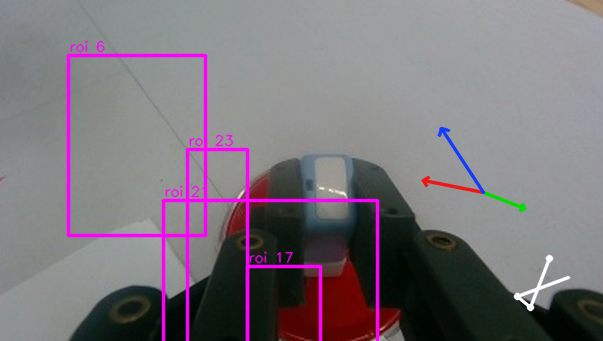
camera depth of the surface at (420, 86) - 203mm.
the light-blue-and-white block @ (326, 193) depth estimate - 90mm.
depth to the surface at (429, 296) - 61mm.
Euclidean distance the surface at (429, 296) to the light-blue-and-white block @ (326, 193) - 37mm.
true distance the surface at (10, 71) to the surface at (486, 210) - 270mm.
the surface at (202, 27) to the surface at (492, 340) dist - 232mm.
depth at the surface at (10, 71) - 194mm.
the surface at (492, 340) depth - 47mm.
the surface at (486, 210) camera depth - 159mm.
